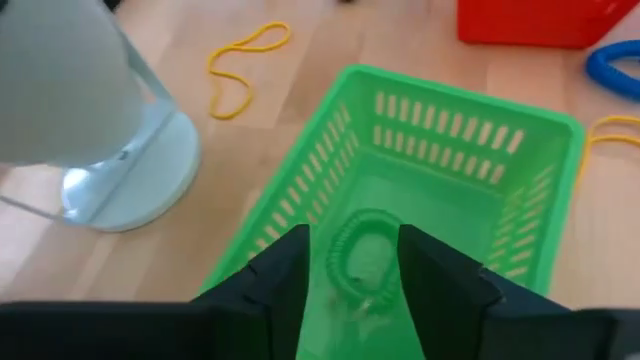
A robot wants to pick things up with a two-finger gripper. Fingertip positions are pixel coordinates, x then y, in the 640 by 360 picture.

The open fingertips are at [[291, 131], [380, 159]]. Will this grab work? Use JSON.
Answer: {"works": true}

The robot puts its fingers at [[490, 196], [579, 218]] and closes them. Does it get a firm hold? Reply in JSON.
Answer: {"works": true}

